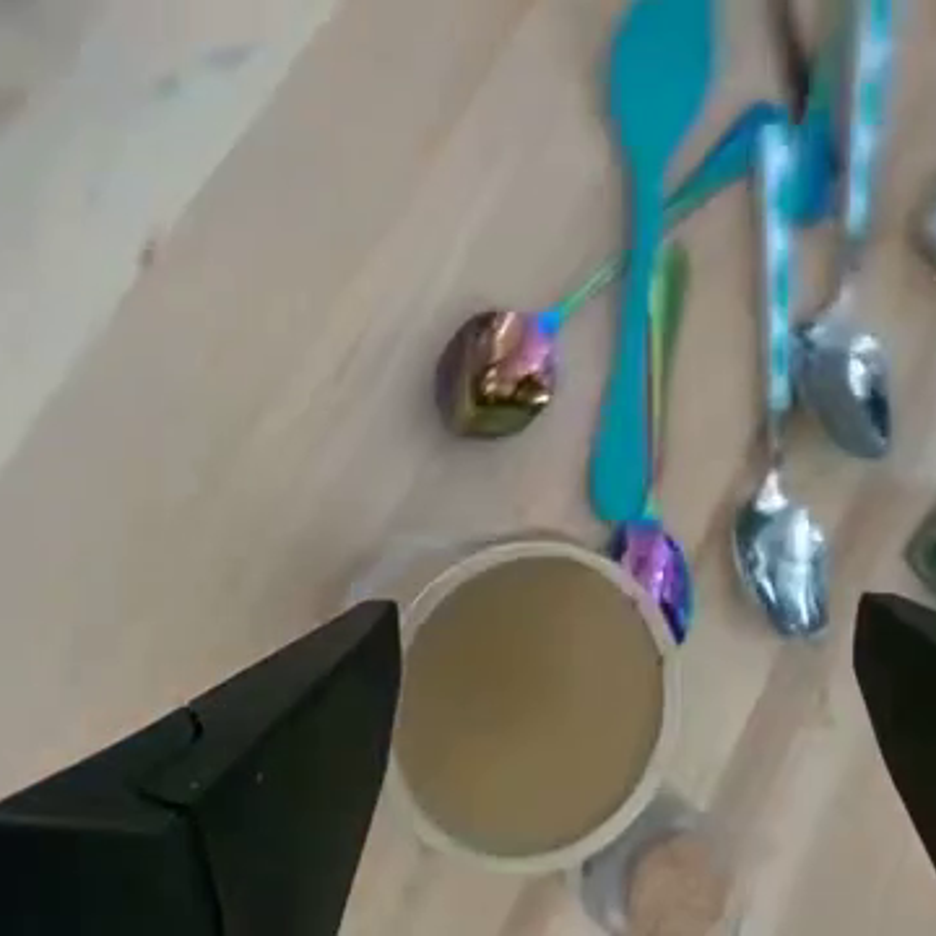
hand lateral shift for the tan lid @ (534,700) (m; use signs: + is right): -0.012
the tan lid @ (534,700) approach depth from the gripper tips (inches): 0.9
